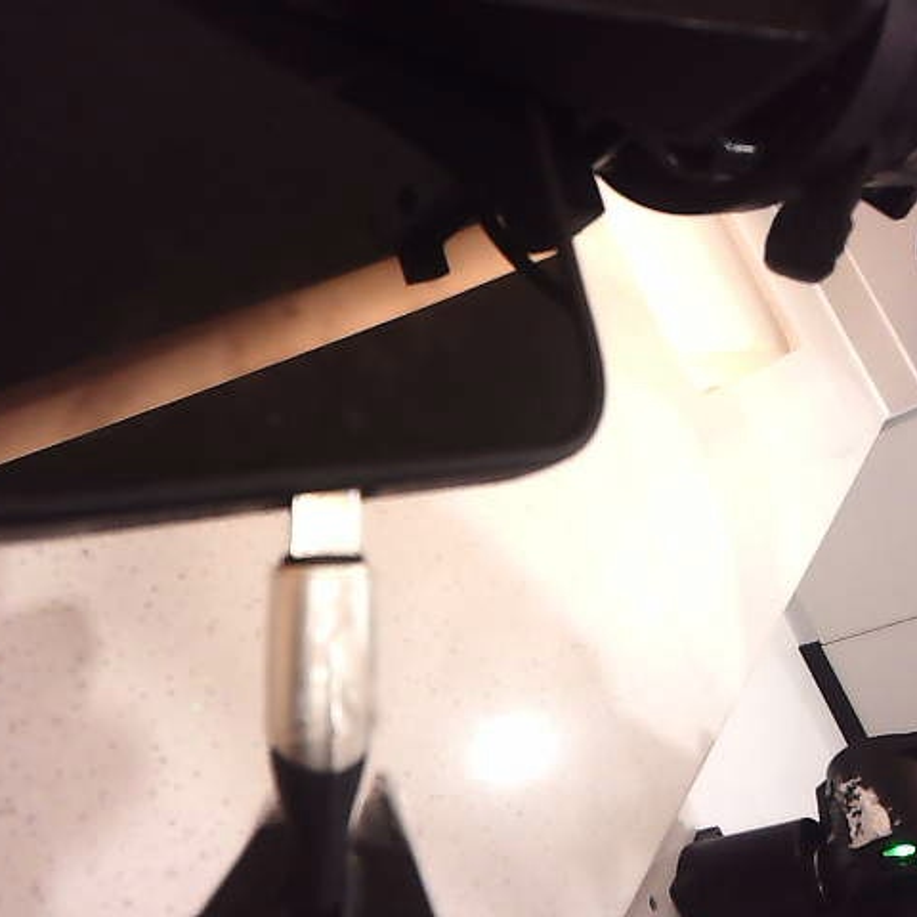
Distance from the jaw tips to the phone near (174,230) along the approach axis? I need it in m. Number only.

0.015

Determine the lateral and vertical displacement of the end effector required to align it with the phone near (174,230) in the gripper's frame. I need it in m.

0.013 to the left, 0.059 up

